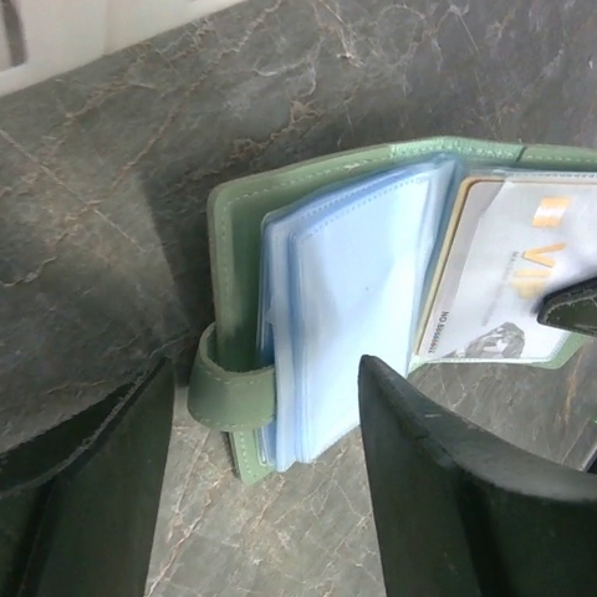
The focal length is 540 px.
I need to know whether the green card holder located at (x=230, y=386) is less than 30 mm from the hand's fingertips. yes
